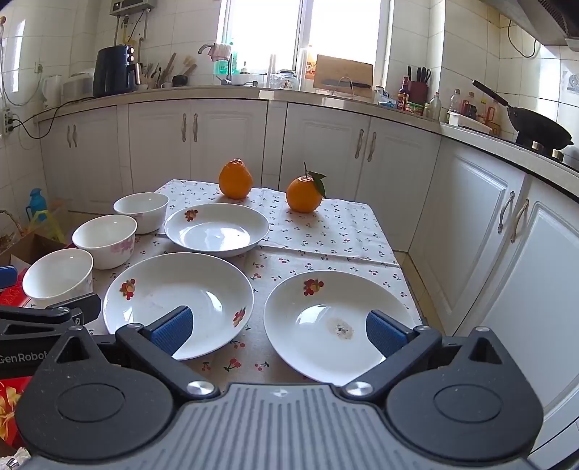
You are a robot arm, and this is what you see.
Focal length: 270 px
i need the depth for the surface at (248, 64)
The camera is 145.5 cm from the surface at (248, 64).
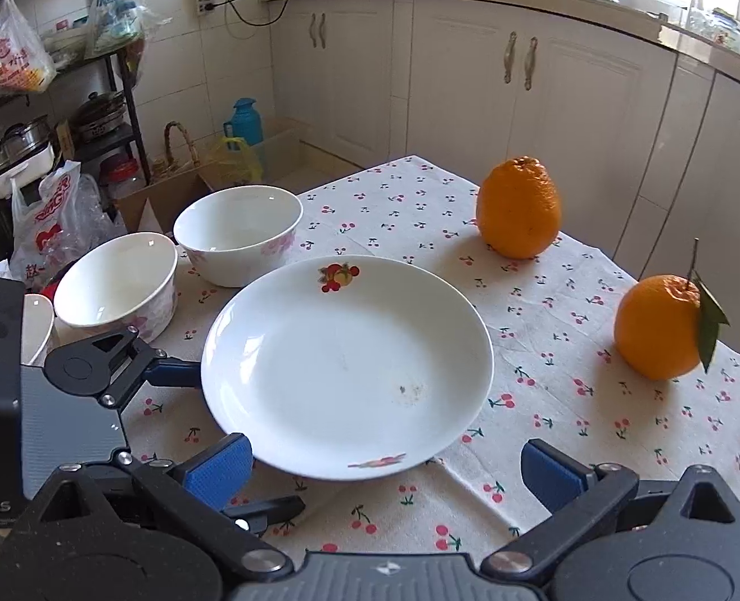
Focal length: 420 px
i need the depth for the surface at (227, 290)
The camera is 34.2 cm from the surface at (227, 290).
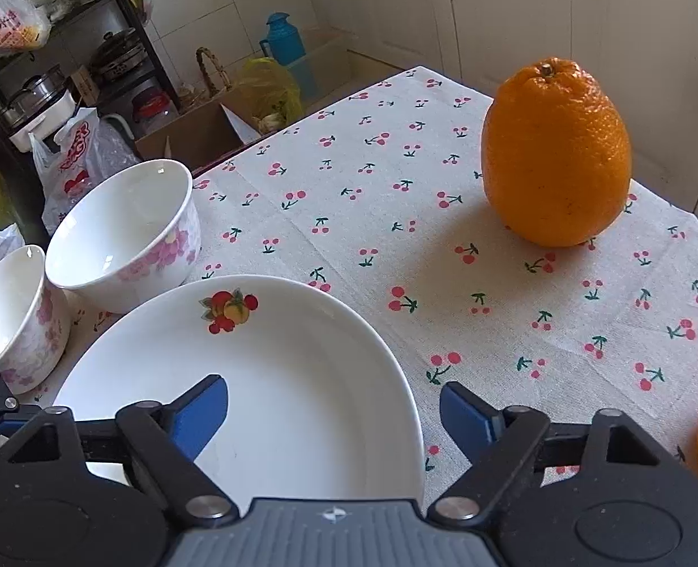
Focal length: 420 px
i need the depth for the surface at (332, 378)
The camera is 16.7 cm from the surface at (332, 378).
